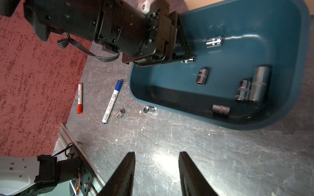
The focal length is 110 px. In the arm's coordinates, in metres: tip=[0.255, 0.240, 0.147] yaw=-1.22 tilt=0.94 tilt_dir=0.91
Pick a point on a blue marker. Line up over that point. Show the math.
Blue marker: at (112, 100)
Spot straight below the gripper: (199, 144)
Gap right in the image ~ -0.257 m
Gap up in the image ~ 0.112 m
Image right, in the arm's axes = (cos(yaw), sin(yaw)) = (cos(-1.22), sin(-1.22)) = (0.344, -0.939)
Image up, in the arm's axes = (-sin(yaw), cos(yaw)) = (0.939, 0.344)
Move = gap right * image right + gap up * image up = -0.257 * (0.344, -0.939) + 0.112 * (0.939, 0.344) = (0.017, 0.280) m
New position = tip + move = (0.255, 0.240) + (0.017, 0.280) = (0.272, 0.520) m
Distance to move = sqrt(0.017**2 + 0.280**2) = 0.281 m
Already lined up (within 0.02 m)? 0.281 >= 0.02, so no
